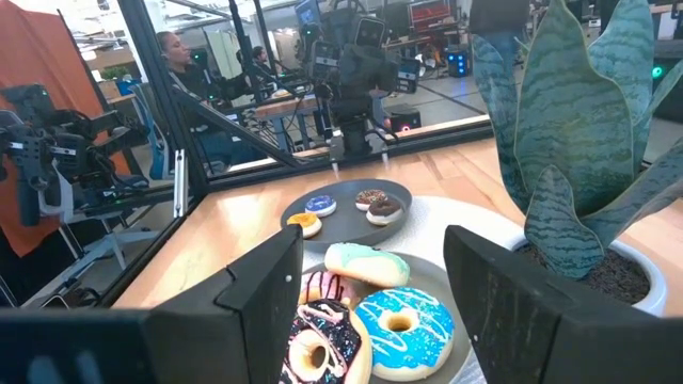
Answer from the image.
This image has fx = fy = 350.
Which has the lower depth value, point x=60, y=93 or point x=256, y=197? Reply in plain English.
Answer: When point x=60, y=93 and point x=256, y=197 are compared by distance to the camera, the closer is point x=256, y=197.
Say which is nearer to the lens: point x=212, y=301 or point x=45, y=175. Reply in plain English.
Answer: Of point x=212, y=301 and point x=45, y=175, the lower depth value goes to point x=212, y=301.
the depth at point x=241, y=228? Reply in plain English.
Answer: The distance between the lens and point x=241, y=228 is 56.1 centimetres.
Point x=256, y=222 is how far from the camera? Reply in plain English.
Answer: The camera's distance to point x=256, y=222 comes out to 57.5 centimetres.
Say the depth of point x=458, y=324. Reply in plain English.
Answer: Looking through the camera, point x=458, y=324 is about 28.2 centimetres away.
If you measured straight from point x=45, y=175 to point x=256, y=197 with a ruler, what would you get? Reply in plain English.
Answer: Point x=45, y=175 and point x=256, y=197 sit about 39.8 centimetres from each other.
